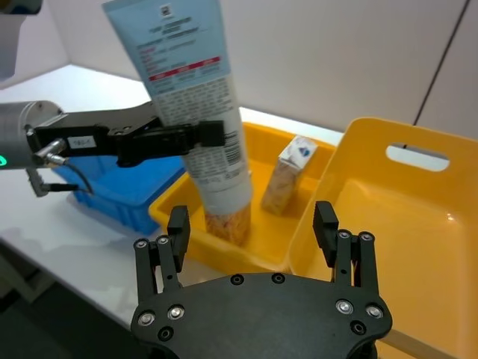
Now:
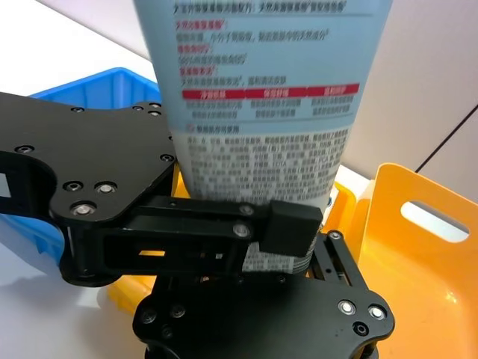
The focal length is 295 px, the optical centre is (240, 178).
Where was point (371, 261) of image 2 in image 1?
[372, 202]
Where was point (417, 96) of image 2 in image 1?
[385, 60]
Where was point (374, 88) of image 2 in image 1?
[350, 63]
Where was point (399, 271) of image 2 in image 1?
[399, 206]
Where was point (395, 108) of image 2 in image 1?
[372, 74]
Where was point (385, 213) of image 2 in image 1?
[374, 160]
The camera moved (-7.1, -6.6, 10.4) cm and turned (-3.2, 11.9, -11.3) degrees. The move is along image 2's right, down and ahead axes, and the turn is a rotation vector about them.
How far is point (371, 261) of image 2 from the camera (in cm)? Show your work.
In image 1: (372, 202)
Lens distortion: small
Corrected for the turn = (372, 202) rotated by (3.2, -11.9, 11.3) degrees = (299, 202)
Shift in x = 299 - 371 = -72 px
Pixels from centre = 299 - 240 = 59 px
Depth = (focal length * move right - pixels from centre * move ahead) / shift = (295 * (-7.1) - 59 * 10.4) / (-72) = (-2094.5 - 613.6) / (-72) = -2708.1 / (-72) = 37.6 cm
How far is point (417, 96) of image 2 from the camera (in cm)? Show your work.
In image 1: (385, 60)
Lens distortion: small
Corrected for the turn = (385, 60) rotated by (3.2, -11.9, 11.3) degrees = (337, 74)
Shift in x = 337 - 417 = -80 px
Pixels from centre = 337 - 240 = 97 px
Depth = (focal length * move right - pixels from centre * move ahead) / shift = (295 * (-7.1) - 97 * 10.4) / (-80) = (-2094.5 - 1008.8) / (-80) = -3103.3 / (-80) = 38.8 cm
